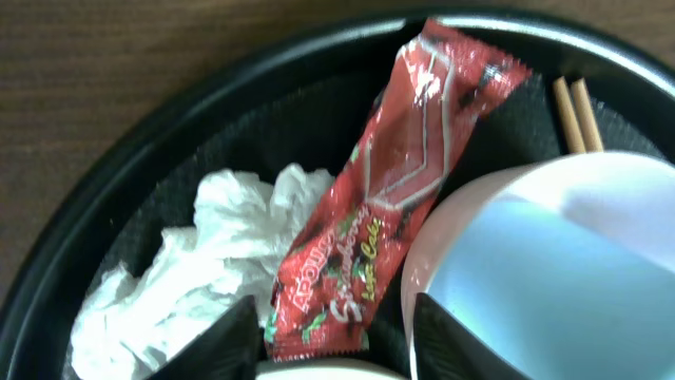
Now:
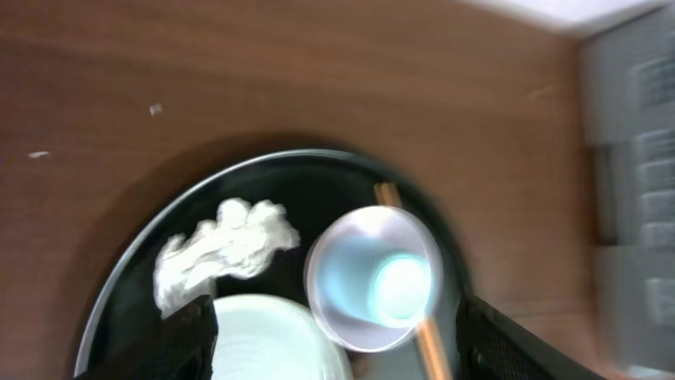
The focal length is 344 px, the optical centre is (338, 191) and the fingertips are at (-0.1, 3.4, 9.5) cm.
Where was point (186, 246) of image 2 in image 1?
[140, 288]
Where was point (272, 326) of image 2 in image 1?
out of view
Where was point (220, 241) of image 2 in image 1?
[210, 267]
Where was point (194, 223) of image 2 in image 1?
[156, 235]
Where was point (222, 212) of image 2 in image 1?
[201, 208]
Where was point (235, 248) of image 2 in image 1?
[243, 276]
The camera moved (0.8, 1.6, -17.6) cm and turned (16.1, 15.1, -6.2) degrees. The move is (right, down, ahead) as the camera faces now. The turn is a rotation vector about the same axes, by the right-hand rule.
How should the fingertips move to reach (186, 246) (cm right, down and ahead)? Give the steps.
Match in image 1: (140, 288)
Lens distortion: small
Corrected for the turn = (140, 288) rotated by (-16.1, -15.1, 6.2) degrees = (-73, 409)
Parallax in x = -73 - 186 = -259 px
Pixels from centre = -73 - 338 = -411 px
Depth = (focal length * move right - pixels from centre * move ahead) / parallax = (344 * 0.8 - (-411) * (-17.6)) / (-259) = (275.2 - 7233.6) / (-259) = -6958.4 / (-259) = 26.9 cm
Right of the camera ~ -12.0 cm
Down from the camera ~ 4.4 cm
From the fingertips = (right, down, depth) - fingertips = (-12.0, 4.4, 26.9) - (-0.1, 3.4, 9.5) = (-11.9, 1.0, 17.4) cm
Between the fingers? no
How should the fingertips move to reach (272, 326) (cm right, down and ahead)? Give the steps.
Match in image 1: out of view, so can't triangulate
Depth ~ 29.6 cm
Right of the camera = (x - centre x) * depth / focal length = (272 - 338) * 29.6 / 344 = -5.7 cm
Down from the camera = (y - centre y) * depth / focal length = (326 - 191) * 29.6 / 344 = 11.6 cm
From the fingertips = (right, down, depth) - fingertips = (-5.7, 11.6, 29.6) - (-0.1, 3.4, 9.5) = (-5.6, 8.2, 20.1) cm
Between the fingers? no
